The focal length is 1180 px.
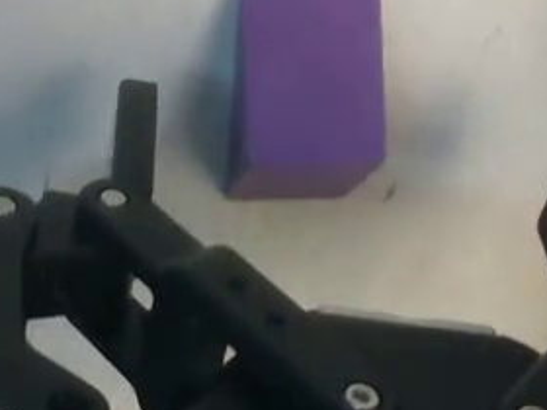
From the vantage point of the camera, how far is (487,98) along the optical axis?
281 mm

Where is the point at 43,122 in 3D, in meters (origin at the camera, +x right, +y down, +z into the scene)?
(-0.052, -0.019, 0.267)

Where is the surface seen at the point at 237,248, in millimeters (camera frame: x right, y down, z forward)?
(-9, 11, 294)

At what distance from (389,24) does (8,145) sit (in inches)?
3.49

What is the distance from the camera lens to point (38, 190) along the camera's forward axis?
276mm

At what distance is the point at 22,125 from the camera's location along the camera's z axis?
10.49 inches

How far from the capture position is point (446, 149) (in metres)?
0.287

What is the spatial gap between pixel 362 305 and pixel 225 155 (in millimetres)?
60

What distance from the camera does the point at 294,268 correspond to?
0.300 metres

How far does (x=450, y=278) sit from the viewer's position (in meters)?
0.310

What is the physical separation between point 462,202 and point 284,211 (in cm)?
4.4

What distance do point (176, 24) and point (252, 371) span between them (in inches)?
4.98

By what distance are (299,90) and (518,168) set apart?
0.069 meters

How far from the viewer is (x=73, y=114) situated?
0.267m

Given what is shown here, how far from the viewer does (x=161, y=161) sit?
0.909ft

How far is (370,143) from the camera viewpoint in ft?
0.829

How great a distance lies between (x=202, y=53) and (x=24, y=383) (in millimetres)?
130

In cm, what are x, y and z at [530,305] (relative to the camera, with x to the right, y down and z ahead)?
(6.8, 2.7, 31.9)
